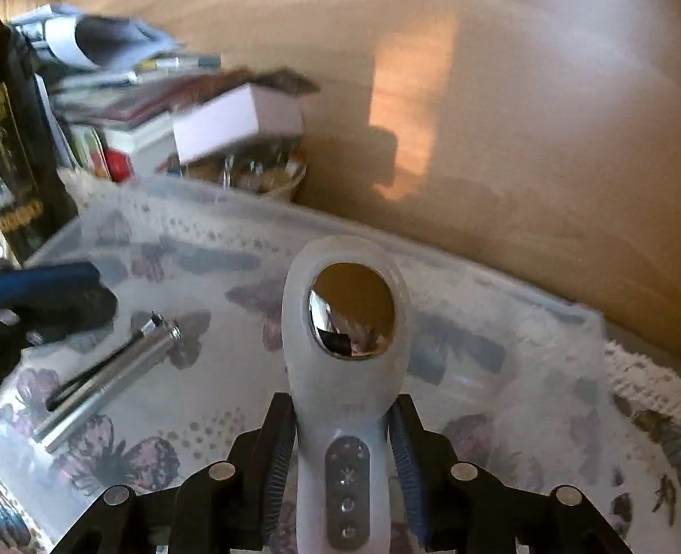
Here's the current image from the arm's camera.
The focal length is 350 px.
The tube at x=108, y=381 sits 149 mm from the camera.
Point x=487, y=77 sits 190 mm from the camera.
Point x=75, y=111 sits 179 mm from the camera.
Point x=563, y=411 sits 167 mm from the camera.
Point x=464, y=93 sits 204 mm from the camera.
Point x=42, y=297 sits 91 mm from the camera.
